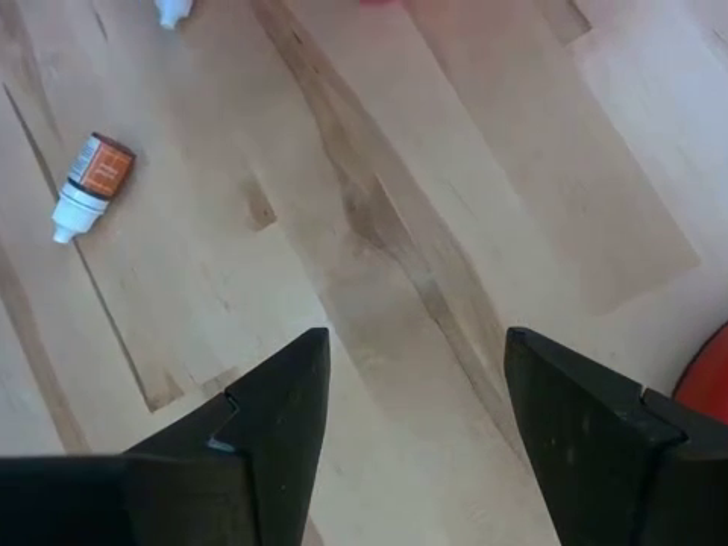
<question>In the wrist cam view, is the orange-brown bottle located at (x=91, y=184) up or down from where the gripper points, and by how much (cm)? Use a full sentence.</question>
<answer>In the wrist view, the vertical jog that puts the tool tip in line with the orange-brown bottle located at (x=91, y=184) is 1.9cm up.</answer>
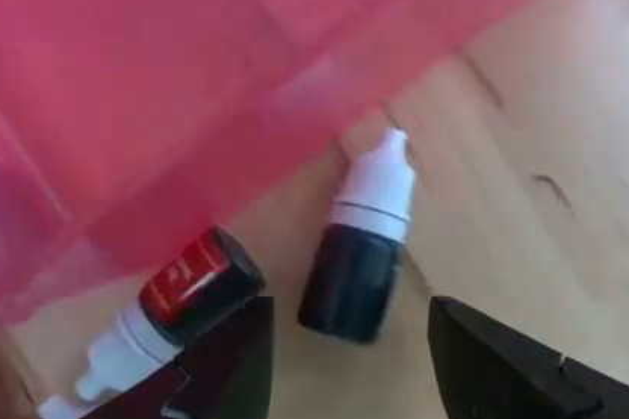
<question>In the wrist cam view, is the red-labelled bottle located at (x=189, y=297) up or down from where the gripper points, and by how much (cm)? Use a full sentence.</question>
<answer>In the wrist view, the vertical jog that puts the tool tip in line with the red-labelled bottle located at (x=189, y=297) is 0.7cm up.</answer>
